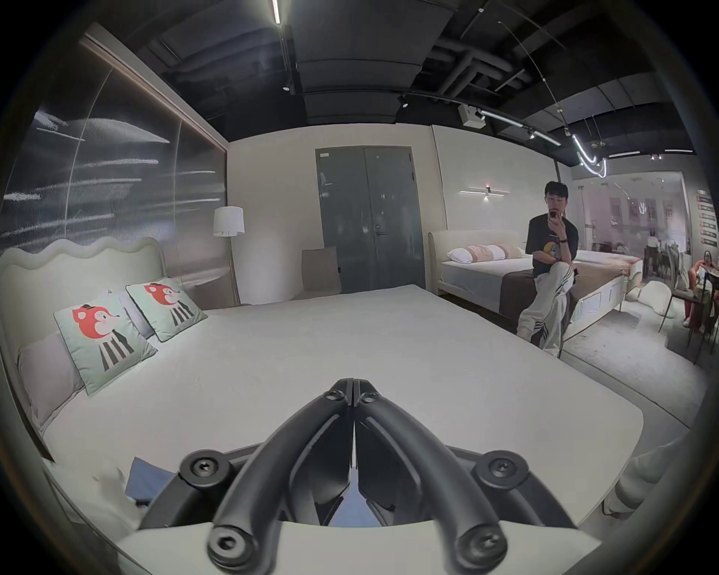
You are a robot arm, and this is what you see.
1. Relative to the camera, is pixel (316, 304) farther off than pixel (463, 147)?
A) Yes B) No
B
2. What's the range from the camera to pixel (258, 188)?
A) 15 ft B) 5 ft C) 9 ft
C
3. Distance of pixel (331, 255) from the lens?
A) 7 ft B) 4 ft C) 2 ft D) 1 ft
A
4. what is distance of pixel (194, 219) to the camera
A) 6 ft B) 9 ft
A
